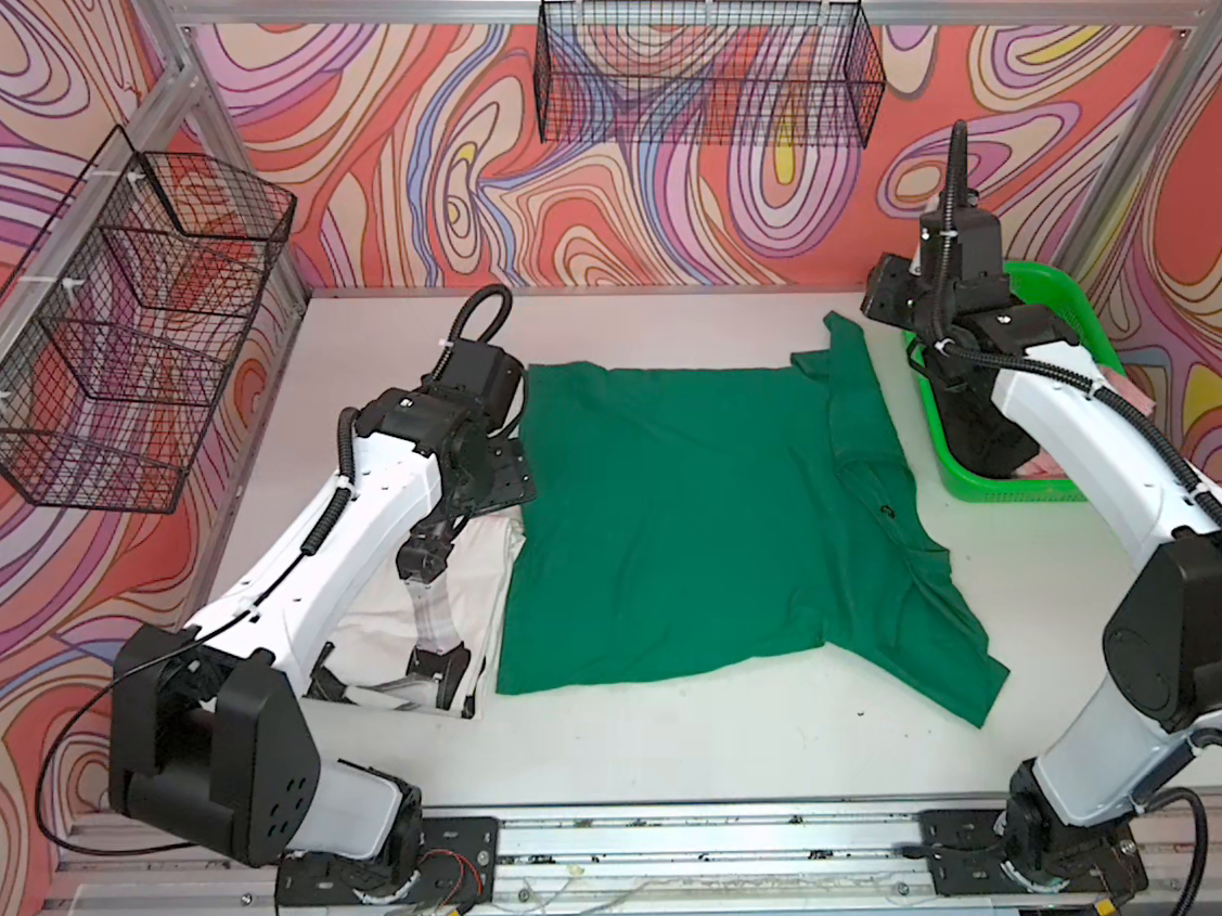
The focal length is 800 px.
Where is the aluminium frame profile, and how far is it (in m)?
(180, 49), 0.938 m
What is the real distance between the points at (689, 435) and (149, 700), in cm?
72.7
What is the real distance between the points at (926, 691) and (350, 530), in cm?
63.8
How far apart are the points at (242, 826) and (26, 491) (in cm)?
43.9
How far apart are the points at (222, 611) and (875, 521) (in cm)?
73.7
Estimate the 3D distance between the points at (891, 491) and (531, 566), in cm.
45.7
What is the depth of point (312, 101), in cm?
102.8
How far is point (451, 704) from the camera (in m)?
0.809
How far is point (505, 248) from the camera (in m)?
1.227
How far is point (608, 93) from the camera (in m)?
1.047
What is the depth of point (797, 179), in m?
1.152
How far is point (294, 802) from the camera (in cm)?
45.6
